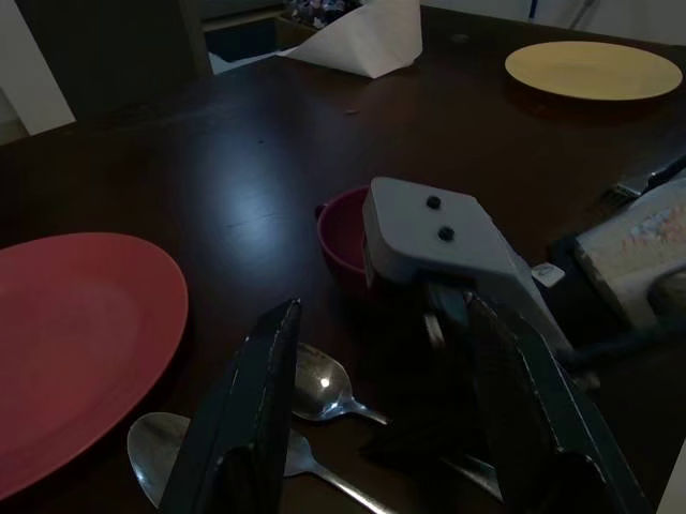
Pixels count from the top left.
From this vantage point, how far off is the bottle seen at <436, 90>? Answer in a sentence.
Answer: I can't find the bottle in this picture.
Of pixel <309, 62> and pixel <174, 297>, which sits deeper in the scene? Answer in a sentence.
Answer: Pixel <309, 62> is more distant.
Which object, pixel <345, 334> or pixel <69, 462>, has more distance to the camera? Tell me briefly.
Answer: Looks like pixel <345, 334>.
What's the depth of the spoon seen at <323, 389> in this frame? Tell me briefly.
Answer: Depth: 242 millimeters.
